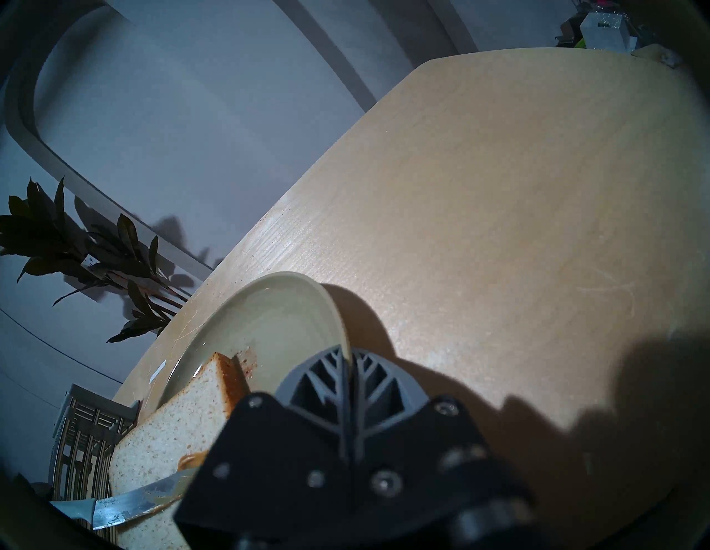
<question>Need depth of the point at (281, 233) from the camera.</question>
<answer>28.3 centimetres.</answer>
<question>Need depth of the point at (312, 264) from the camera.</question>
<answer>20.7 centimetres.</answer>
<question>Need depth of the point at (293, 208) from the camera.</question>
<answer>30.0 centimetres.</answer>
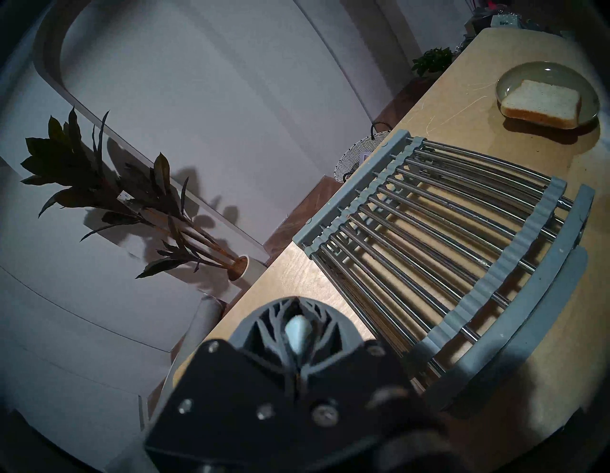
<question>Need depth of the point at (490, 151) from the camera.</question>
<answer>29.3 centimetres.</answer>
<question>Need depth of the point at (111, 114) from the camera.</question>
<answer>114.1 centimetres.</answer>
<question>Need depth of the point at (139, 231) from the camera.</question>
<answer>129.9 centimetres.</answer>
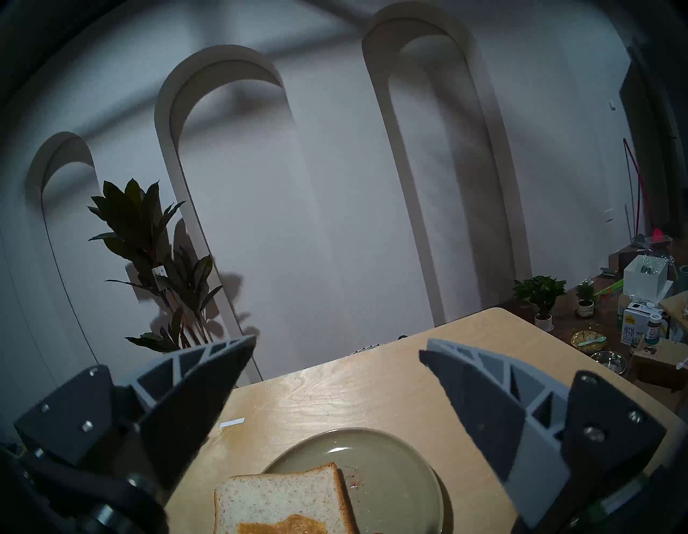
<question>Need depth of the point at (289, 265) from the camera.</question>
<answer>176.3 centimetres.</answer>
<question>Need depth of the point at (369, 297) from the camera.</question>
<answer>166.2 centimetres.</answer>
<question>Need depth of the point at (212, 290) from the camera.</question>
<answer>149.1 centimetres.</answer>
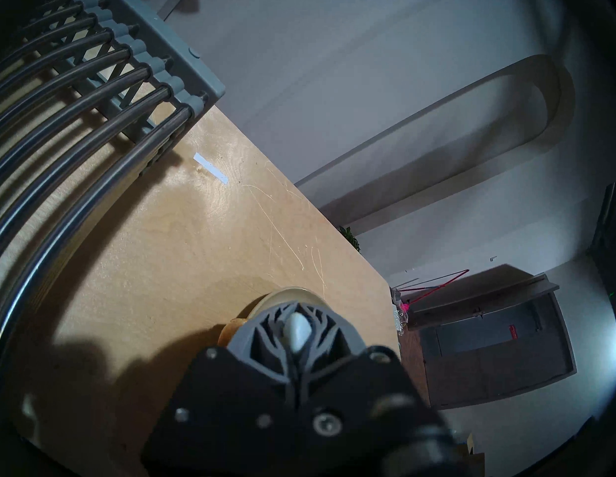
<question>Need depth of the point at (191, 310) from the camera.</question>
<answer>17.8 centimetres.</answer>
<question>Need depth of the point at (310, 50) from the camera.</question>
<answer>124.4 centimetres.</answer>
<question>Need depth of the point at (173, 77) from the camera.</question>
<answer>12.9 centimetres.</answer>
